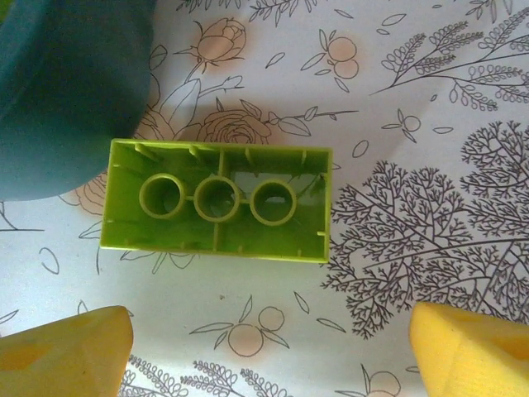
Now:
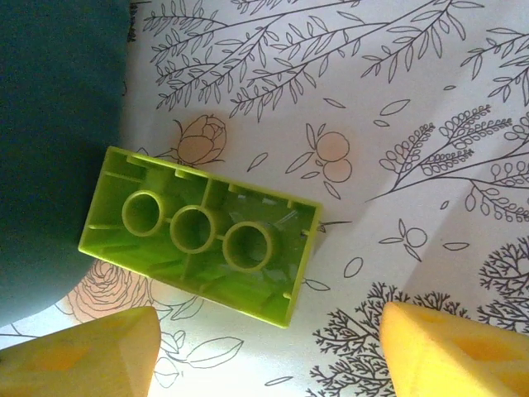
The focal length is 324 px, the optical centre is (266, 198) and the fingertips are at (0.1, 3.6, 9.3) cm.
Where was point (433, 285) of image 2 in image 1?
[426, 161]
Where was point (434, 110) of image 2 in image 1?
[425, 23]
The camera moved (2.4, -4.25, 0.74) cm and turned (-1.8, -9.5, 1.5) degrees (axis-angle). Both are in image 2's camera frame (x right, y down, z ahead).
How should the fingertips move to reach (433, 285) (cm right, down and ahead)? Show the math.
Same point in image 1: (426, 161)
Lens distortion: small
Corrected for the turn = (426, 161) rotated by (1.8, 9.5, -1.5) degrees = (499, 141)
Parallax in y = 141 - 285 = -144 px
Pixels from centre = 141 - 198 = -57 px
Depth = (focal length * move down - pixels from centre * move ahead) / parallax = (324 * (-4.25) - (-57) * 0.74) / (-144) = (-1377 - (-42.18)) / (-144) = -1334.82 / (-144) = 9.3 cm
Right of the camera = (x - centre x) * depth / focal length = (433 - 266) * 9.3 / 324 = 4.8 cm
Down from the camera = (y - centre y) * depth / focal length = (285 - 198) * 9.3 / 324 = 2.5 cm
Offset = (right, down, depth) - fingertips = (4.8, 2.5, 9.3) - (0.1, 3.6, 9.3) = (4.7, -1.1, 0.0) cm
Would closing now pinch that exact spot? maybe
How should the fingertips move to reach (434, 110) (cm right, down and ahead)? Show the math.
Same point in image 1: (425, 23)
Lens distortion: small
Corrected for the turn = (425, 23) rotated by (1.8, 9.5, -1.5) degrees = (497, -15)
Parallax in y = -15 - 110 = -125 px
Pixels from centre = -15 - 198 = -213 px
Depth = (focal length * move down - pixels from centre * move ahead) / parallax = (324 * (-4.25) - (-213) * 0.74) / (-125) = (-1377 - (-157.62)) / (-125) = -1219.38 / (-125) = 9.8 cm
Right of the camera = (x - centre x) * depth / focal length = (434 - 266) * 9.8 / 324 = 5.1 cm
Down from the camera = (y - centre y) * depth / focal length = (110 - 198) * 9.8 / 324 = -2.7 cm
Offset = (right, down, depth) - fingertips = (5.1, -2.7, 9.8) - (0.1, 3.6, 9.3) = (5.0, -6.3, 0.5) cm
Would closing now pinch that exact spot? no
